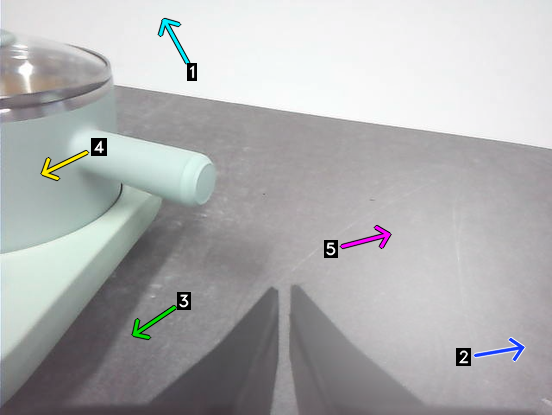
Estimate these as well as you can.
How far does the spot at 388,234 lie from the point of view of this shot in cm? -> 39.8 cm
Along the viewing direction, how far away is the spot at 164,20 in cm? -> 67.2 cm
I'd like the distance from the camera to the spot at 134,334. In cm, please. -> 26.1 cm
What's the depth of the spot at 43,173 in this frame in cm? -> 22.5 cm
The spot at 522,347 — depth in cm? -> 28.8 cm
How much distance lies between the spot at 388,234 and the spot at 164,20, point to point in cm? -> 54.1 cm
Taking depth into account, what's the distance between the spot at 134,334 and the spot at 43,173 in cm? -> 11.7 cm
